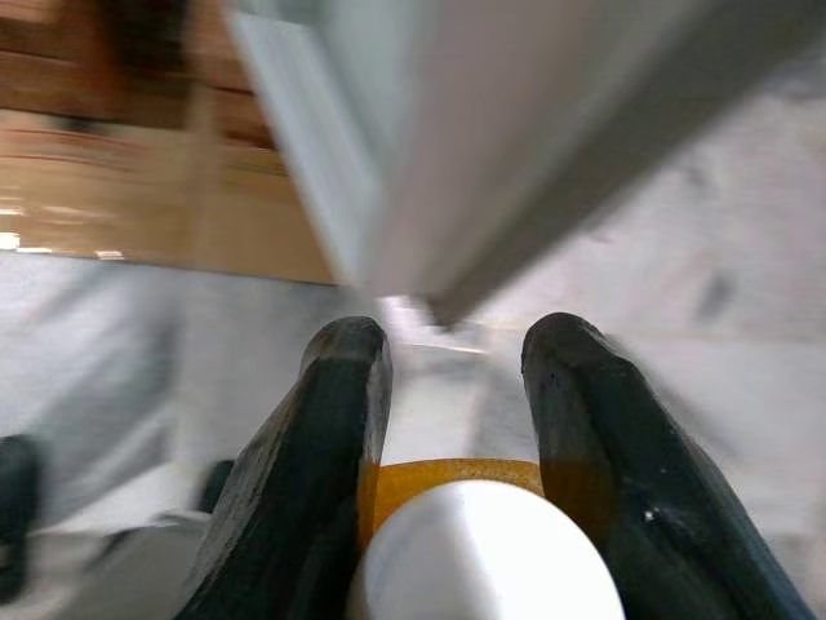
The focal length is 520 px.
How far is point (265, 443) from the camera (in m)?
0.06
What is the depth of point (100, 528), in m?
0.63
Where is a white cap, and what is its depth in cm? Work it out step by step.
Location: (478, 549)
Edge pixels: (367, 550), (595, 550)
Size in the image = 595 - 367 = 228 px
Actual size ~ 2.5 cm
Depth = focal length * actual size / size in the image = 520 * 2.5 / 228 = 5.7 cm
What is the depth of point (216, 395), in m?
0.68
